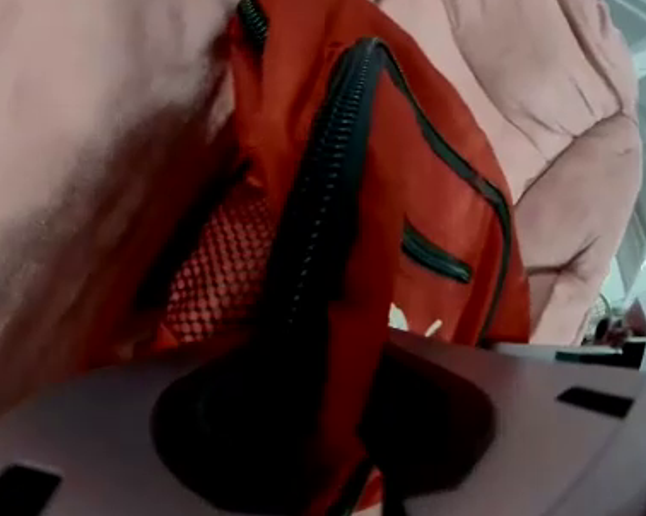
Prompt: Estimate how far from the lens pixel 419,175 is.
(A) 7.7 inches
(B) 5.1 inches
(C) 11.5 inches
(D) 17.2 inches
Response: B

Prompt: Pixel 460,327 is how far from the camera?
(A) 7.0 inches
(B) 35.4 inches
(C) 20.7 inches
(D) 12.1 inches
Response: A

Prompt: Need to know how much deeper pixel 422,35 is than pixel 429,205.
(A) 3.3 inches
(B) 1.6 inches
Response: B

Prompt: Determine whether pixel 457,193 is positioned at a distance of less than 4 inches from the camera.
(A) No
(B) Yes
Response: A

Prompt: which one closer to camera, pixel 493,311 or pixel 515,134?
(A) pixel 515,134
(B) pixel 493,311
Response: B

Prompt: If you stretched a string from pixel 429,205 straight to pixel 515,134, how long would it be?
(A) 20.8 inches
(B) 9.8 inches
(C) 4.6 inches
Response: B

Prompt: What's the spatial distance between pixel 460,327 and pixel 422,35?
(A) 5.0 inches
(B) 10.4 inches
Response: B

